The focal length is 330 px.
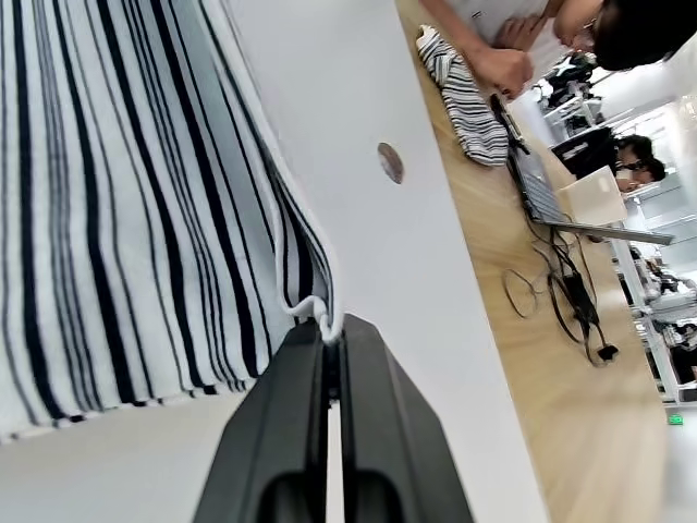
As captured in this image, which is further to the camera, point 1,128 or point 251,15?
point 251,15

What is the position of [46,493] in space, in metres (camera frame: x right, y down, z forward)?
(-0.107, 0.074, 0.115)

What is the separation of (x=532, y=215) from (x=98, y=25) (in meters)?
0.668

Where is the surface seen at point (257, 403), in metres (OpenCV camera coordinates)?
(-0.017, 0.023, 0.064)

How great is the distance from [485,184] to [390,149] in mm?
261

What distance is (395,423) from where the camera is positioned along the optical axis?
2.35 inches

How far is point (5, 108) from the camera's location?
0.412ft

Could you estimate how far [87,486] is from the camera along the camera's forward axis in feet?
0.403

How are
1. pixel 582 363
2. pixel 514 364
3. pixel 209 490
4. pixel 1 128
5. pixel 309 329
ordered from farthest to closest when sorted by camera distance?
pixel 582 363, pixel 514 364, pixel 1 128, pixel 309 329, pixel 209 490

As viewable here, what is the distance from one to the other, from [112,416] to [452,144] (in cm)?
50.8

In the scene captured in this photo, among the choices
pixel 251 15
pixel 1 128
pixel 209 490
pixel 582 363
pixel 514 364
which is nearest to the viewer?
pixel 209 490

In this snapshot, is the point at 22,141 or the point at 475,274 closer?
the point at 22,141

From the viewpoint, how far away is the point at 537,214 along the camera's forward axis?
2.114 ft

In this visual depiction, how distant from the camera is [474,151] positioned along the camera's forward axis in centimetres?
52.6

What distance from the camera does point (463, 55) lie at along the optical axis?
670mm

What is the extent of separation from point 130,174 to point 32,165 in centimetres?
3.3

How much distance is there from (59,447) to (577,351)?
0.683m

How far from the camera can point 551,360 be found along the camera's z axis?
0.484 m

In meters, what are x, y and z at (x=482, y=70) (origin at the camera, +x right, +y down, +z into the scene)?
(0.284, -0.448, 0.684)

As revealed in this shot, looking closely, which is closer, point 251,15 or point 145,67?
point 145,67

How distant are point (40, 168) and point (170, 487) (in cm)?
13.6

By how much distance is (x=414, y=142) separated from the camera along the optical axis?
38.9 cm

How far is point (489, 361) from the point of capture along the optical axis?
0.354m
